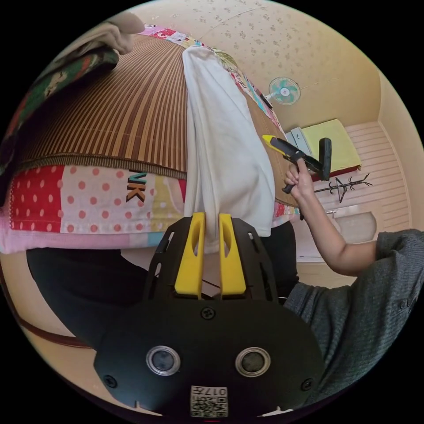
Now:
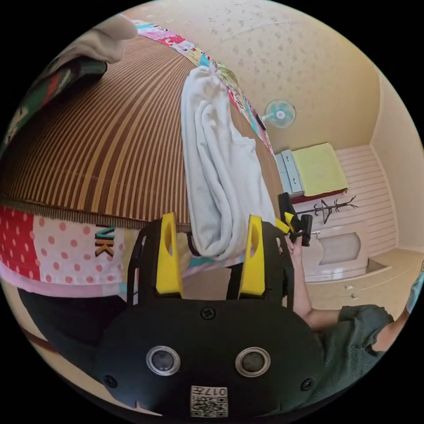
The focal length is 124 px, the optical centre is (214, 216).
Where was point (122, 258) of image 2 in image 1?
[152, 203]
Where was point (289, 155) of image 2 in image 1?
[299, 133]
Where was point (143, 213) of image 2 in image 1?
[171, 162]
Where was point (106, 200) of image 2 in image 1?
[138, 150]
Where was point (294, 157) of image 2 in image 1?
[305, 134]
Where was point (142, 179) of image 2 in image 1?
[168, 137]
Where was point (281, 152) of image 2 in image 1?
[290, 130]
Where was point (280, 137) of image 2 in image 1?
[287, 114]
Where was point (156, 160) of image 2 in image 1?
[178, 124]
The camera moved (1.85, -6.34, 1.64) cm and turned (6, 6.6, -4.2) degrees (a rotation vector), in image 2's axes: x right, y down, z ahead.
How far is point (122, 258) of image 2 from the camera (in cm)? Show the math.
In image 1: (152, 203)
Lens distortion: too large to triangulate
Estimated depth ~ 13.1 cm
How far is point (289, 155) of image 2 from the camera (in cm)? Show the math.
In image 1: (299, 133)
Lens distortion: too large to triangulate
Estimated depth ~ 206.3 cm
